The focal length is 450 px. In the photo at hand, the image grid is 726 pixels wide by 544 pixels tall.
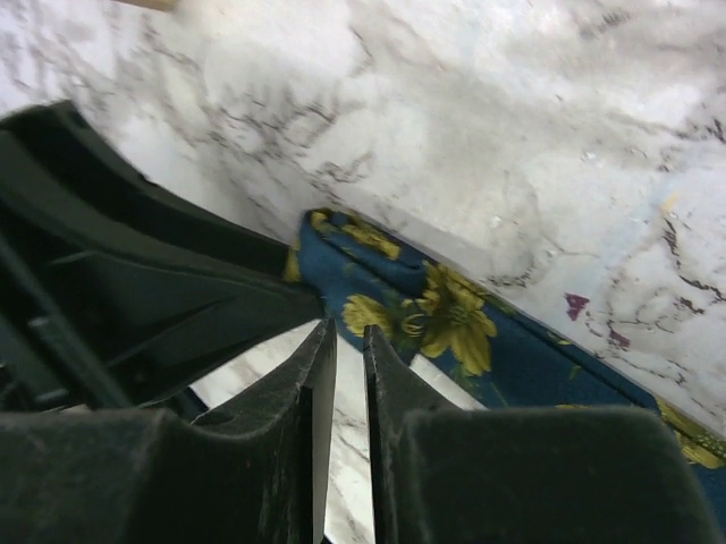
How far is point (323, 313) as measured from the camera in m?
0.18

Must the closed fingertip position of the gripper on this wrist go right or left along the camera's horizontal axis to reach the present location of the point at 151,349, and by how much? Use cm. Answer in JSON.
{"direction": "left", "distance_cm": 7.5}

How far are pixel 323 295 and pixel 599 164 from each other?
10.8cm

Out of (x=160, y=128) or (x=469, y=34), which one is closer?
(x=469, y=34)

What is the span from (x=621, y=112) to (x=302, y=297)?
4.85 inches

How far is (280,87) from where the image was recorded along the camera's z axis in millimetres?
202

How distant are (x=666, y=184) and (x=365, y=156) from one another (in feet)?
0.35

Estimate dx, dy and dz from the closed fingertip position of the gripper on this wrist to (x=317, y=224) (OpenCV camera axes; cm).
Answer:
(-1.4, -4.0, 3.2)

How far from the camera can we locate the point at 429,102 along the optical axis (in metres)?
0.16

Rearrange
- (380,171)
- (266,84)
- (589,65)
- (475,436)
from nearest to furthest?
(475,436), (589,65), (380,171), (266,84)

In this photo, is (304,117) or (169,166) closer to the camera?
(304,117)

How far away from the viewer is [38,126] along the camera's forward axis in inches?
6.25

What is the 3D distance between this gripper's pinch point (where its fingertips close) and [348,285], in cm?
2.8

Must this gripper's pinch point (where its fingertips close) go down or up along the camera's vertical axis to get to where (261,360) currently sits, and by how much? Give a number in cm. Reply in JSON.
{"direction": "down", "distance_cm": 3.1}

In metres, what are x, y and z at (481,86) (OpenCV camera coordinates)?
(0.039, -0.064, 0.149)

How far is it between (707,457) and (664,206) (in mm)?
75

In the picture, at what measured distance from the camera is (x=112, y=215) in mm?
176

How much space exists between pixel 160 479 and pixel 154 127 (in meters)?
0.28

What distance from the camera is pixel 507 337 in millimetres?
156

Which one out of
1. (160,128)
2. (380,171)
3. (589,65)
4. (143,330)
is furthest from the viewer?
(160,128)

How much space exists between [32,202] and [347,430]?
0.563ft

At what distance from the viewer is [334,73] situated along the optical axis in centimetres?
18.3

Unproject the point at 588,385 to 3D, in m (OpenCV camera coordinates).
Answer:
(0.072, 0.036, 0.143)

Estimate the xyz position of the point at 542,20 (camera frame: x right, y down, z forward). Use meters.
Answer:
(0.054, -0.077, 0.134)

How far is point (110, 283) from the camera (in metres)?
0.15

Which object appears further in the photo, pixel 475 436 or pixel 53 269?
pixel 53 269

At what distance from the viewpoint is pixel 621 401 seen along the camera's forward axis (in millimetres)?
138
